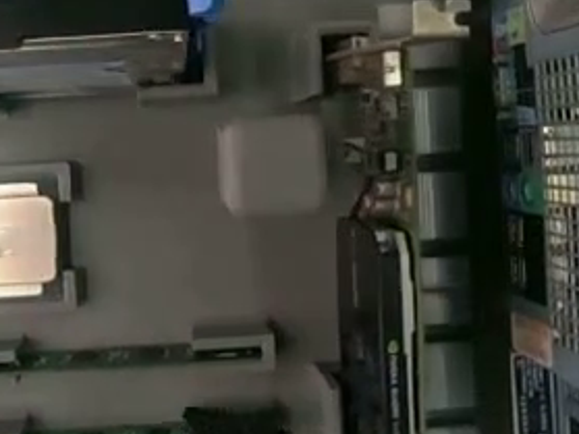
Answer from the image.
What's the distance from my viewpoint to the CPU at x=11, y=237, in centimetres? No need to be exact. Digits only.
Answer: 34
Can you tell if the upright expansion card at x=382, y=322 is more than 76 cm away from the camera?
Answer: no
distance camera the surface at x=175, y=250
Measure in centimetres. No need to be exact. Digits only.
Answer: 37
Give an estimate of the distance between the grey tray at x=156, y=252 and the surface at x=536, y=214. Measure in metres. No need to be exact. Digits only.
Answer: 0.16
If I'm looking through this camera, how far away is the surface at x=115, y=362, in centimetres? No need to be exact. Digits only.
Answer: 36
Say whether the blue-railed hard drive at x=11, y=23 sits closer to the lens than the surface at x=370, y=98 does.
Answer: yes
